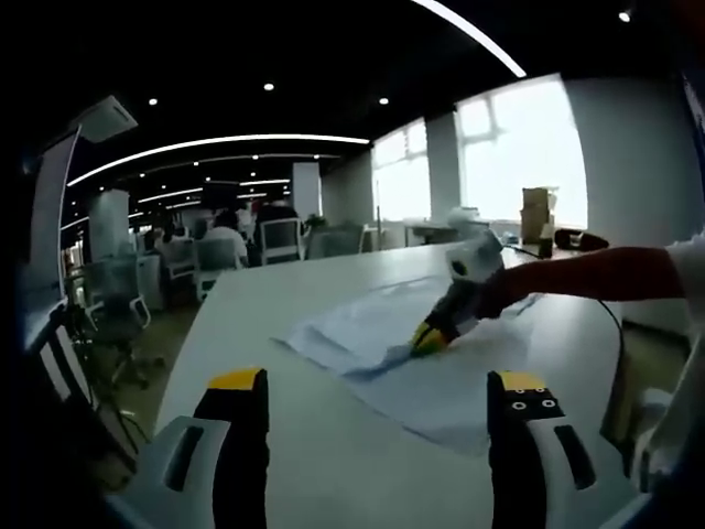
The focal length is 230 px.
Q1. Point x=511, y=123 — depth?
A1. 81.2 in

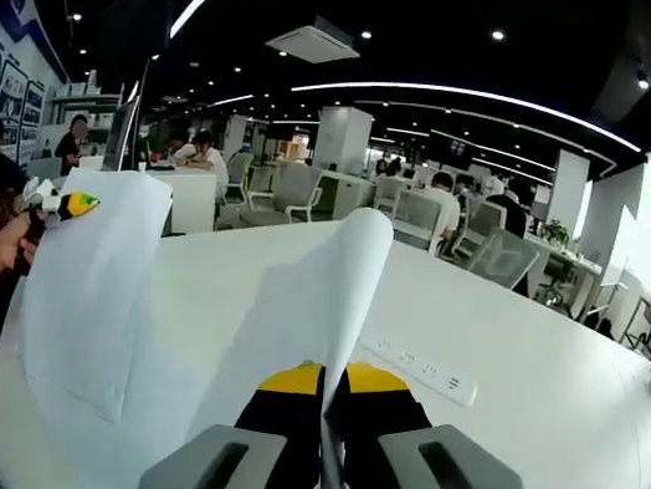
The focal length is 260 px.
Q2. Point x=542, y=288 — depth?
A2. 110.2 in

